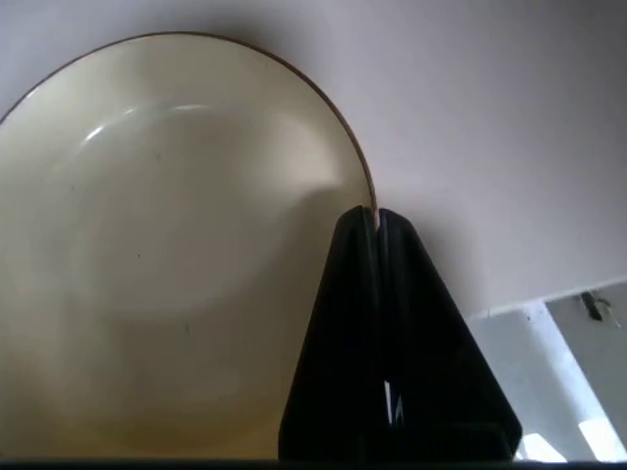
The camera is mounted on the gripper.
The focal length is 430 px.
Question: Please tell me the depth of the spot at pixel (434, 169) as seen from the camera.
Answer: 17 centimeters.

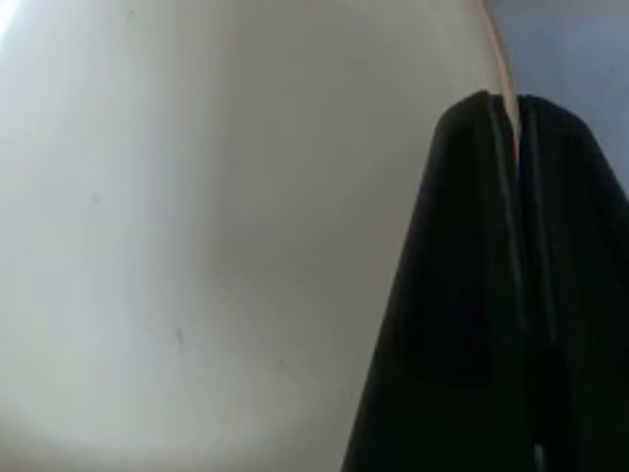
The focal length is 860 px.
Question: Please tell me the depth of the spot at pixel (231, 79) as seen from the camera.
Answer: 19 centimeters.

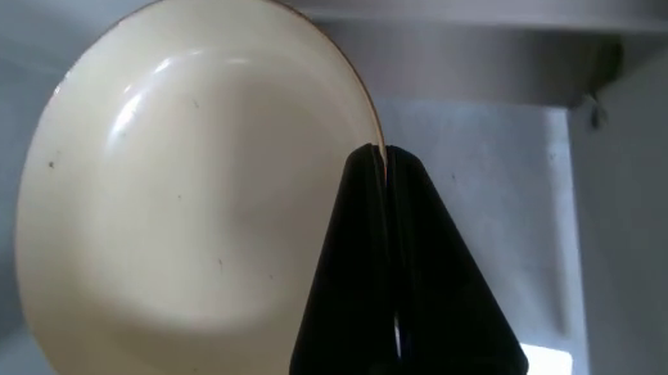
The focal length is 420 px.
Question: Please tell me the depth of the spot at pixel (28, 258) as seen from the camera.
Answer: 17 centimeters.

